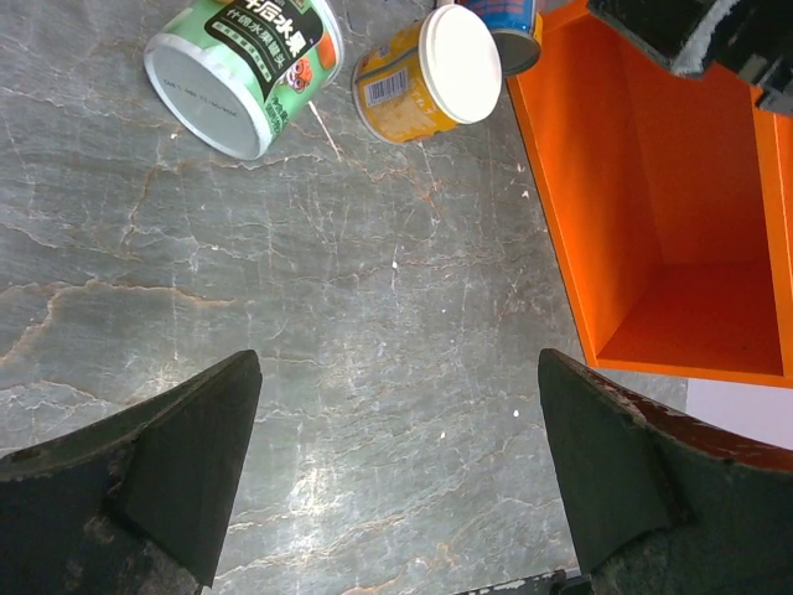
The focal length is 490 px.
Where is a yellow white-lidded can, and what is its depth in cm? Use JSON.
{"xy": [430, 81], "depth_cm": 27.0}
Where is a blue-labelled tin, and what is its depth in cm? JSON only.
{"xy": [513, 21], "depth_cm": 33.8}
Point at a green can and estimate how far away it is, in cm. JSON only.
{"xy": [236, 67], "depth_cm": 19.8}
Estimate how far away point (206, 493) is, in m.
0.11
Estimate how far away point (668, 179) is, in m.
0.59
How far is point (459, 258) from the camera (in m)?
0.39
